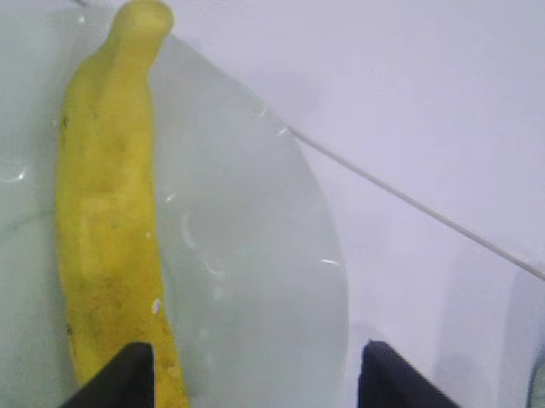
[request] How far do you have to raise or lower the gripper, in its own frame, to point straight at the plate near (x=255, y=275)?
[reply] Move 3.6 cm down.
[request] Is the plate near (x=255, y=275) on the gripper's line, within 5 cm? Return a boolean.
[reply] True
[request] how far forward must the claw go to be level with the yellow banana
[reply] 8.8 cm ahead.
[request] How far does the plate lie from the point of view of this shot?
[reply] Approximately 25.9 cm.
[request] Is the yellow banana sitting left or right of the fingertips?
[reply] Should be left.
